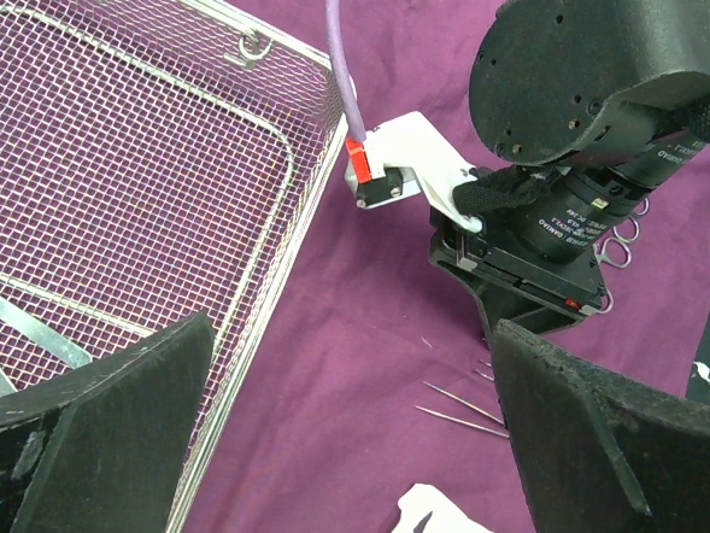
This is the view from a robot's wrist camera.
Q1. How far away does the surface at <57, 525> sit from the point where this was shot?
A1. 2.9 in.

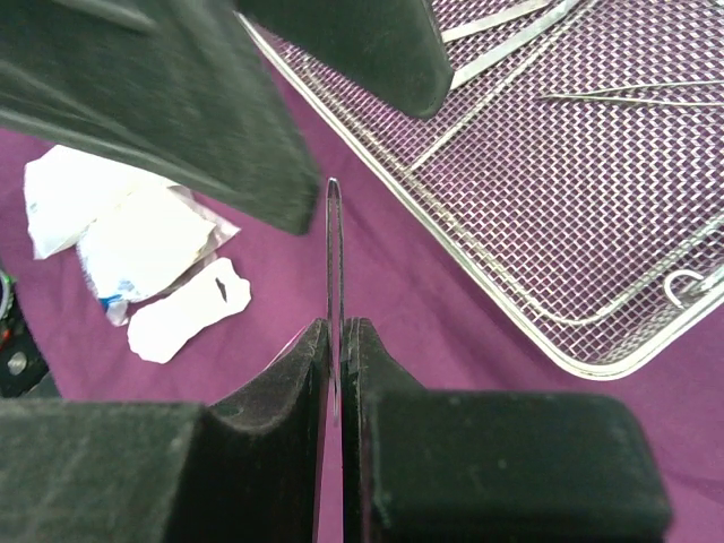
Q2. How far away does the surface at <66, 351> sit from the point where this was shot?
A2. 15.6 in.

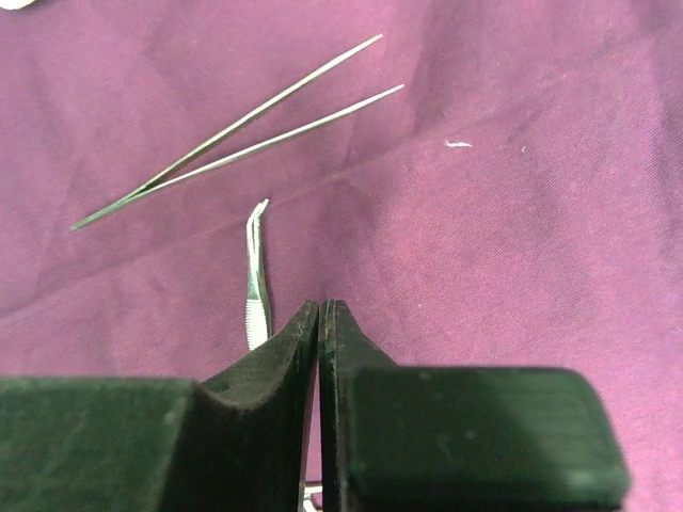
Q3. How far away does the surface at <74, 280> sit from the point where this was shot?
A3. 6.7 in.

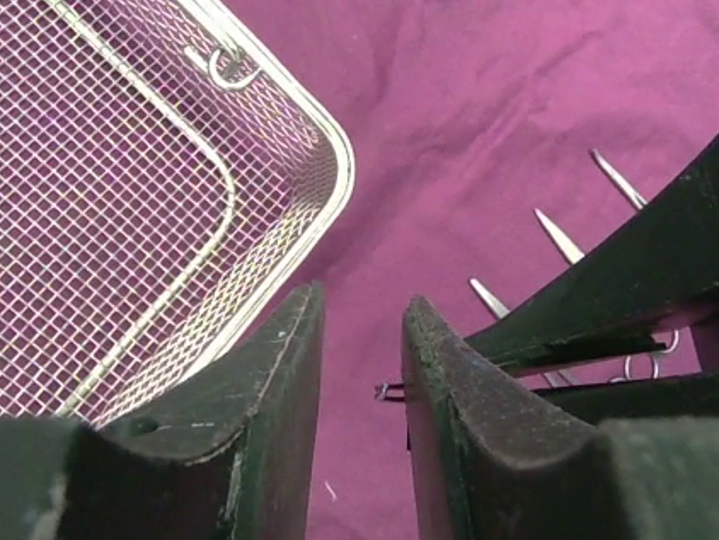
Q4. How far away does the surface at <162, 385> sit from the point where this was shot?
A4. 9.7 in.

